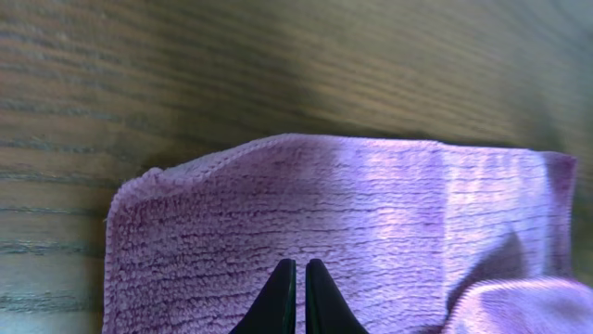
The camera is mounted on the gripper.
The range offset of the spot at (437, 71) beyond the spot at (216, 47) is 62 mm.
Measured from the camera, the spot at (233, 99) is 121 mm away.
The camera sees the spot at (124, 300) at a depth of 95 mm.
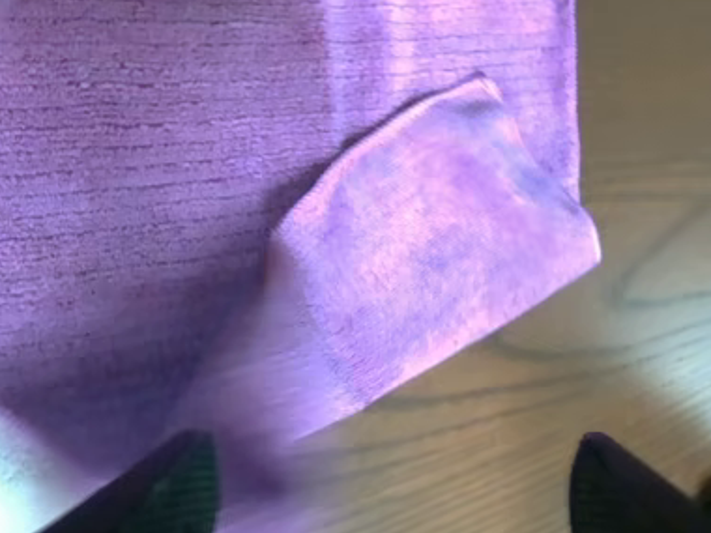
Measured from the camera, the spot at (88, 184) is 224 mm away.
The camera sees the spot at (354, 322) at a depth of 270 mm.
